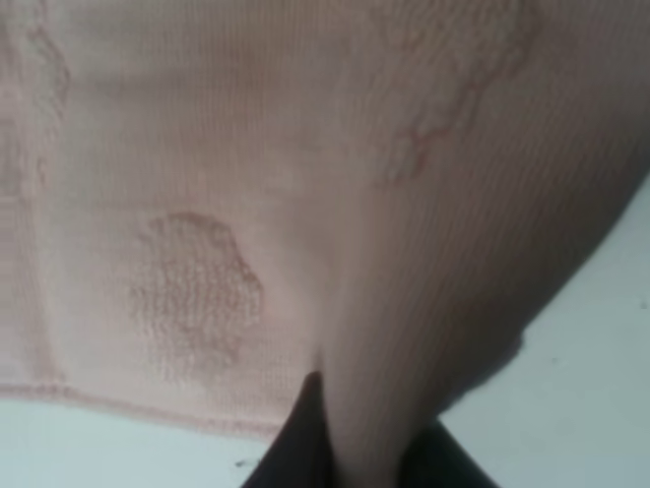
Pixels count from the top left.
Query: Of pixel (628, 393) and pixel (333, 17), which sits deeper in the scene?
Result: Pixel (628, 393) lies farther out.
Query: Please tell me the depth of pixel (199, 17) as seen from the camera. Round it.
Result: I'd say 0.11 m.
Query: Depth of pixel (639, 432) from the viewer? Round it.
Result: Pixel (639, 432) sits about 0.14 m away.
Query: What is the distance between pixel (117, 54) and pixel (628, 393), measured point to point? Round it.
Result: 0.13 m
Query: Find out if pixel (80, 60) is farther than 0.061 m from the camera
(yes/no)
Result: yes
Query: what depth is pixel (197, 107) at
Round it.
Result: Roughly 0.12 m from the viewpoint.
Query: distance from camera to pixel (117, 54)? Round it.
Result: 0.12 m from the camera.
